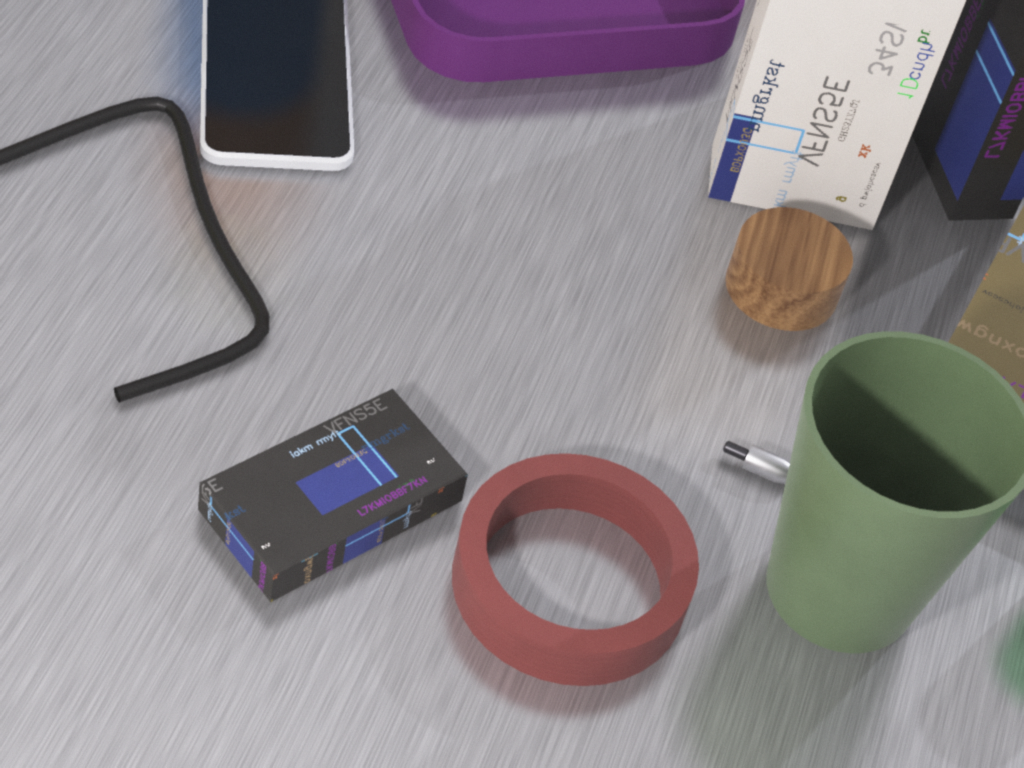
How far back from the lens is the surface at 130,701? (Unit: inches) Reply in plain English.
It's roughly 30.7 inches from the lens.
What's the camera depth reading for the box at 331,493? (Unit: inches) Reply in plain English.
Maybe 32.7 inches.
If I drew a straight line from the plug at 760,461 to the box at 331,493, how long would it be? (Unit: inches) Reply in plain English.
About 7.5 inches.
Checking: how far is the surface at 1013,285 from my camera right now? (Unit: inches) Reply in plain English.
Approximately 37.6 inches.
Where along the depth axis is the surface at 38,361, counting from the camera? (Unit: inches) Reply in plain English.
34.5 inches or so.
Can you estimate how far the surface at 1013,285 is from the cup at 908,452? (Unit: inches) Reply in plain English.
Around 6.0 inches, point to point.
